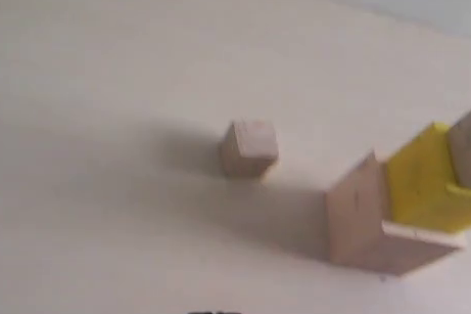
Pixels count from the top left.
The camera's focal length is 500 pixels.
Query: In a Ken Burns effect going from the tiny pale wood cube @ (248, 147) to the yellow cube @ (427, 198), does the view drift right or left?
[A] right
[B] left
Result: A
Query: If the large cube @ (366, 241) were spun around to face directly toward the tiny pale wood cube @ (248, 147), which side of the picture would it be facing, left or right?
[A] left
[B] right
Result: A
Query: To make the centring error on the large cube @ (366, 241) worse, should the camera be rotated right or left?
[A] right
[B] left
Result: B
